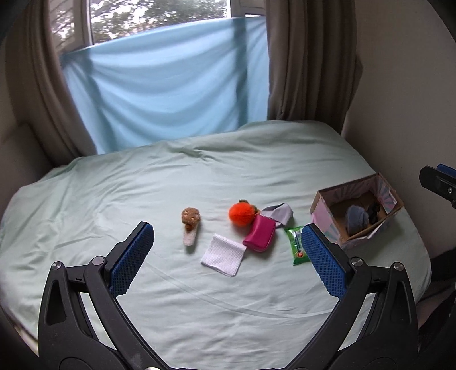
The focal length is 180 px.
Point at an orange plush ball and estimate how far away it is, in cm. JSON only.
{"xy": [241, 213], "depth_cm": 47.9}
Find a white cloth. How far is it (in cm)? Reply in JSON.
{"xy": [224, 255], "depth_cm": 44.0}
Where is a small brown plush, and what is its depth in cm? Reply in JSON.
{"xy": [190, 217], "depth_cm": 48.7}
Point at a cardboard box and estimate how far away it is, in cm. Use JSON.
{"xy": [331, 202], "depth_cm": 50.2}
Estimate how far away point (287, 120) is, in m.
0.922
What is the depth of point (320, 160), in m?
0.694
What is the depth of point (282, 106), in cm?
85.9
